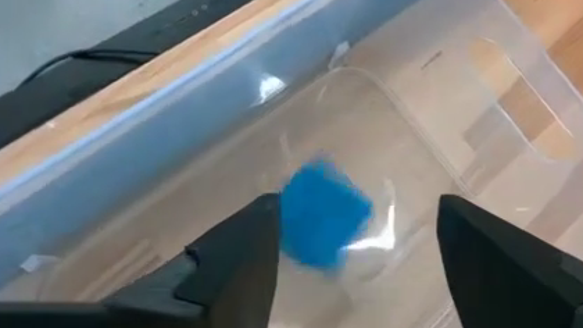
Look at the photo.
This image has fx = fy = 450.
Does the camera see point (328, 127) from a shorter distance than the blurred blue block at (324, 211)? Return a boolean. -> False
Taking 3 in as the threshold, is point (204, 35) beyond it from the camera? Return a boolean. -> True
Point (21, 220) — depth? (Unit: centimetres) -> 12.9 cm
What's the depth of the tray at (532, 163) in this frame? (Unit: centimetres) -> 22.1 cm
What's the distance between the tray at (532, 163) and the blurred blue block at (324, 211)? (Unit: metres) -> 0.131 m
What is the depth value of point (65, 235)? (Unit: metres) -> 0.176 m
